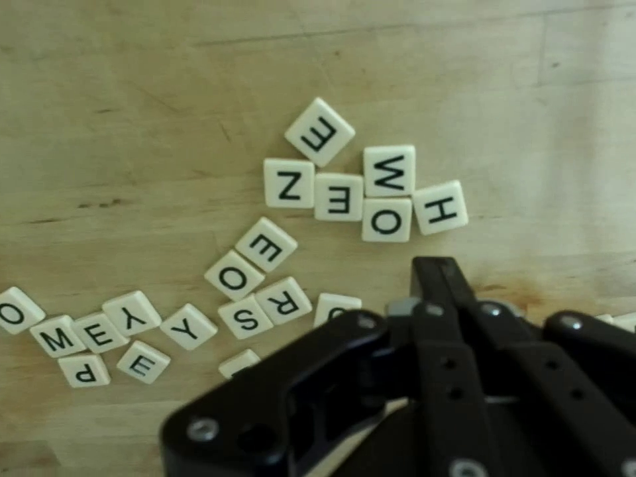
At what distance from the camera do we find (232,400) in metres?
0.09

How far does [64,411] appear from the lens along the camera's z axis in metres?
0.25

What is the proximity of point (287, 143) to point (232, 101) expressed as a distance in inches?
0.93

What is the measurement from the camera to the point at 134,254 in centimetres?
20.6

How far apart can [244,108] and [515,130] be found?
0.10 meters

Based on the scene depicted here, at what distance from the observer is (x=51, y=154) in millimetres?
186

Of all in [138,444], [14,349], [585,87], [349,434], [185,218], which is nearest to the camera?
[349,434]

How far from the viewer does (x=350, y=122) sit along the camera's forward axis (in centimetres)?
17.4

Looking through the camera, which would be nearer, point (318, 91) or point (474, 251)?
point (318, 91)

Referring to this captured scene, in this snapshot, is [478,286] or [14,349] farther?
[14,349]

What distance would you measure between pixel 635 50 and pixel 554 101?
0.093 ft

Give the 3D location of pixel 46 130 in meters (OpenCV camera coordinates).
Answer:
(-0.098, -0.039, 0.181)

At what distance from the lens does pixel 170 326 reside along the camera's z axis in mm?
218

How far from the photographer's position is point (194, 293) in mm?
214

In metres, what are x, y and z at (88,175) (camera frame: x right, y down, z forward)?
(-0.087, -0.024, 0.190)

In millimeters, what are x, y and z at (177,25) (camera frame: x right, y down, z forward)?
(-46, -69, 162)

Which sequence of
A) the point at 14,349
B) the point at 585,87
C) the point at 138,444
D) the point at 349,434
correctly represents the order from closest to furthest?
the point at 349,434
the point at 585,87
the point at 14,349
the point at 138,444

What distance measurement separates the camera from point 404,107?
0.17 metres

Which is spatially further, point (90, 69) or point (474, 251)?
point (474, 251)

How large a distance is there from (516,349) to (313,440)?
1.87 inches

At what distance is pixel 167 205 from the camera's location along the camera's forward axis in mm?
194

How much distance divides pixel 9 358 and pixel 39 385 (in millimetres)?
20

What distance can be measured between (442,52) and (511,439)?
0.12 meters
